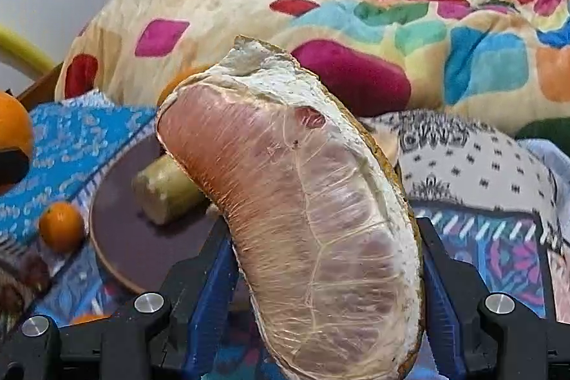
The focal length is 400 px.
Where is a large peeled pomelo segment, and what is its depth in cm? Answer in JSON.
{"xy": [306, 219], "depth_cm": 9.6}
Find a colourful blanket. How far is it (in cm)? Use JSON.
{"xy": [461, 38], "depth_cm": 51.6}
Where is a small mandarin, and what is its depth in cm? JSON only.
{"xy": [62, 225], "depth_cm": 20.6}
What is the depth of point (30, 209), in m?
0.248
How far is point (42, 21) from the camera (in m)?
1.209
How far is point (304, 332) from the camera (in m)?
0.090
